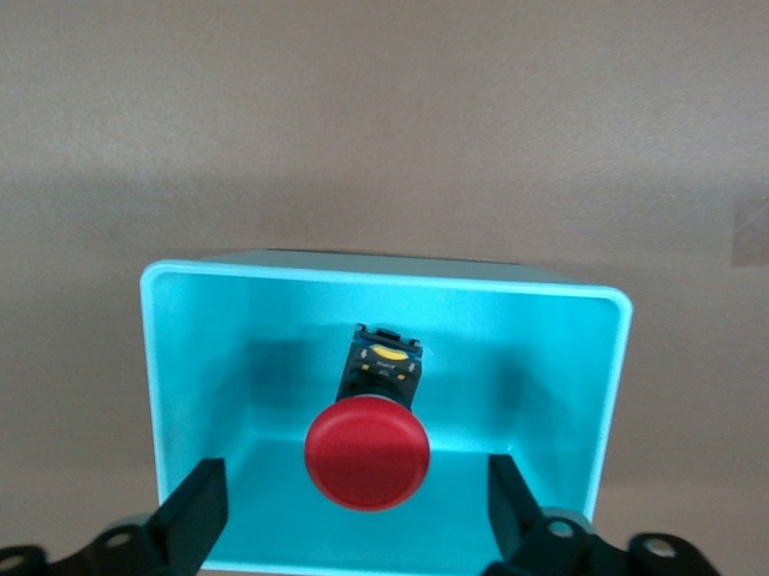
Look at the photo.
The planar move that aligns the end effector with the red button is 0.004 meters to the right and 0.018 meters up.
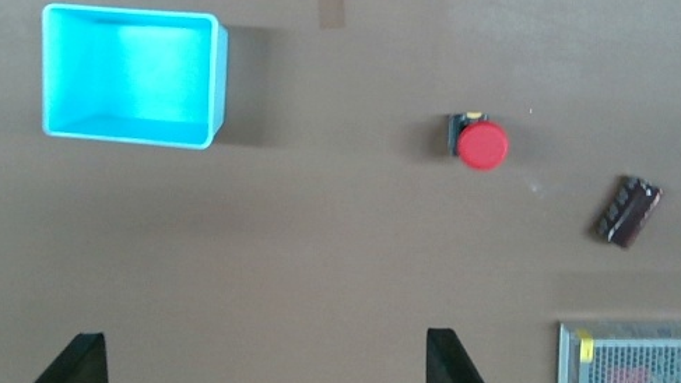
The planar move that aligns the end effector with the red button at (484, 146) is 0.150 meters to the right and 0.034 meters up.
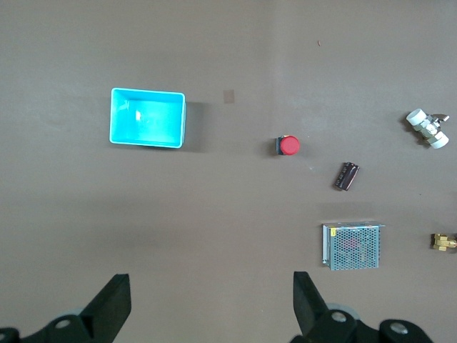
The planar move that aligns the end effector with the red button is 0.127 meters to the right and 0.084 meters up.
